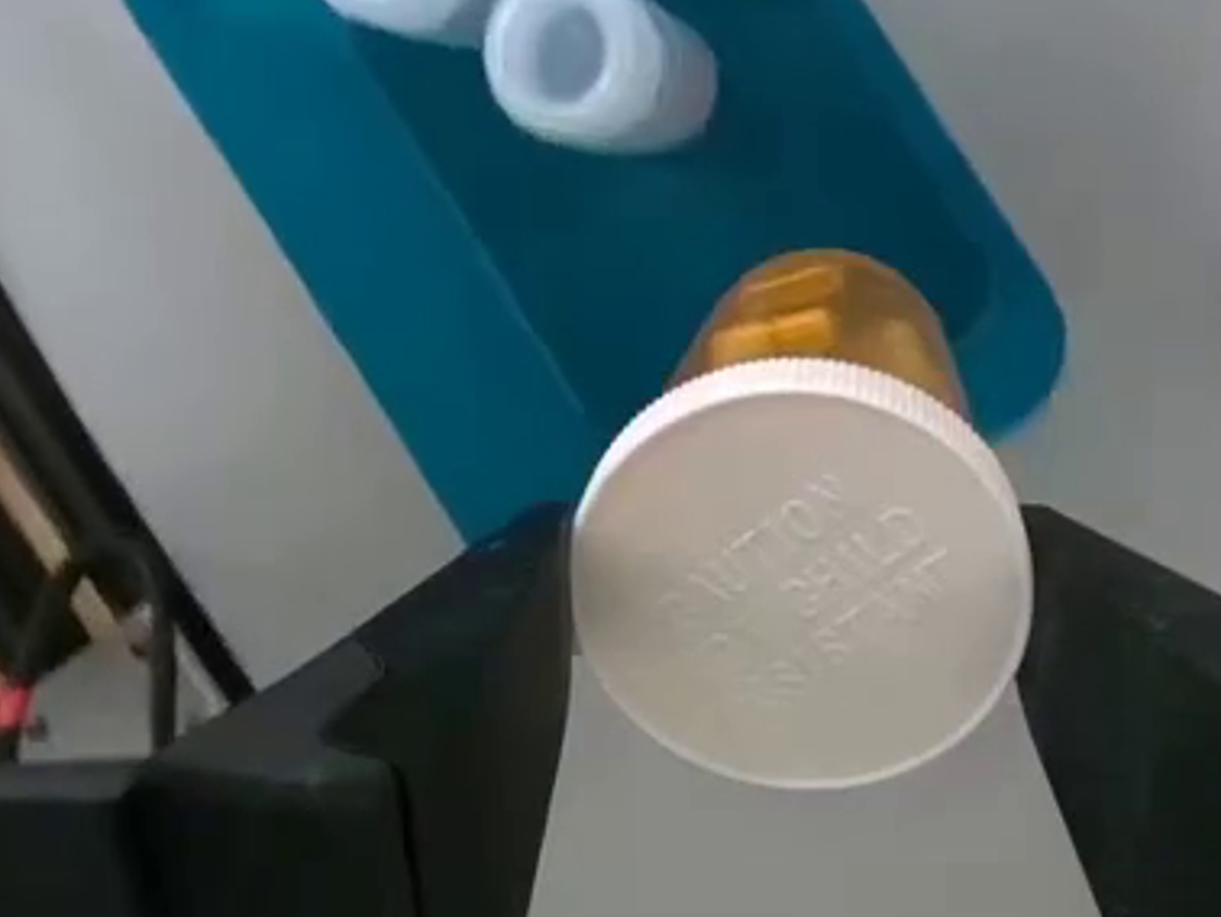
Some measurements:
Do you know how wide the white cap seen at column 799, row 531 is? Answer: From the image, the width of the white cap seen at column 799, row 531 is estimated at 39 mm.
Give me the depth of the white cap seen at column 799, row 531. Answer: The camera sees the white cap seen at column 799, row 531 at a depth of 83 mm.
